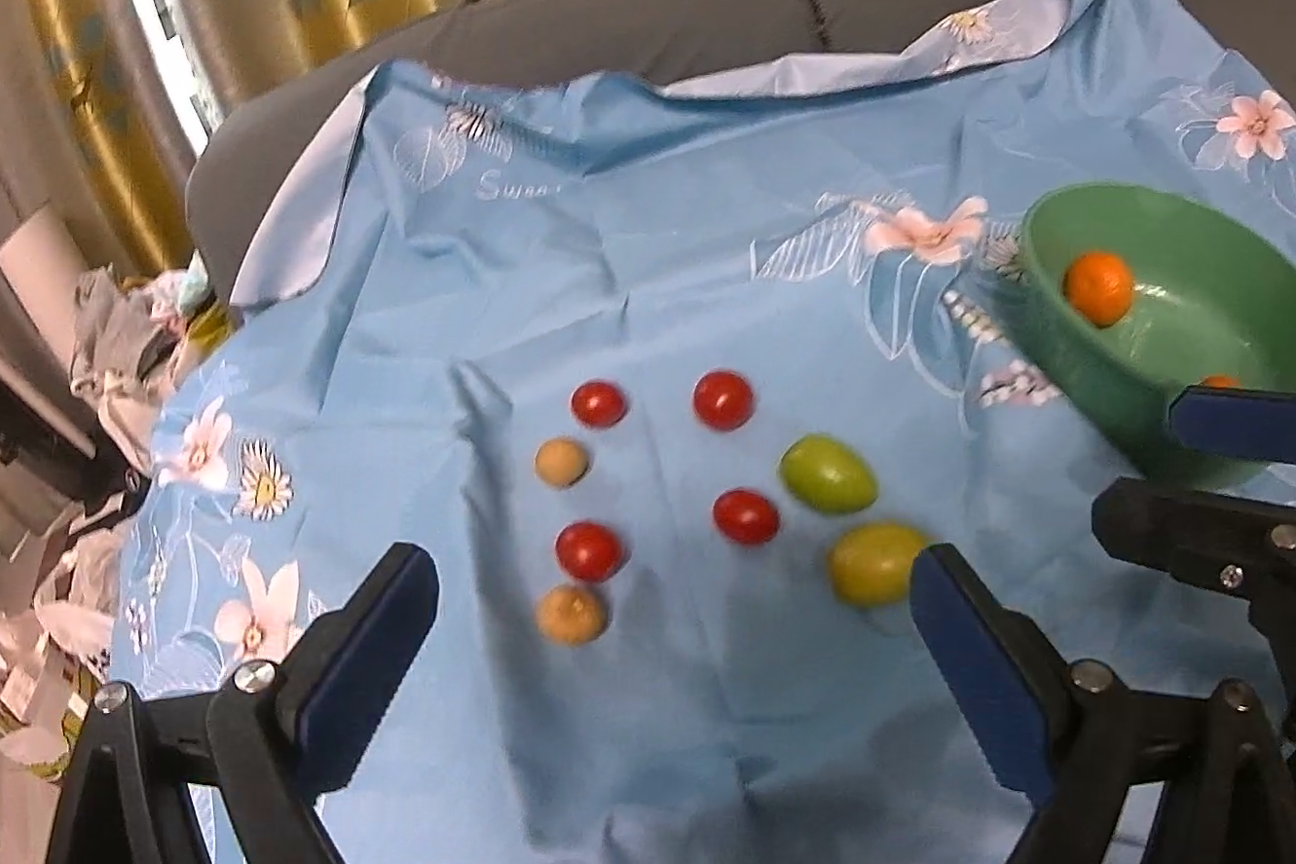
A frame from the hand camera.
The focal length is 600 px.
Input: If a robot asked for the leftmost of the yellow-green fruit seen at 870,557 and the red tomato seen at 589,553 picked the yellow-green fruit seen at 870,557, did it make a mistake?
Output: yes
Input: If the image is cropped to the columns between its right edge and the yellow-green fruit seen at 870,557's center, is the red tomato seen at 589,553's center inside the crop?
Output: no
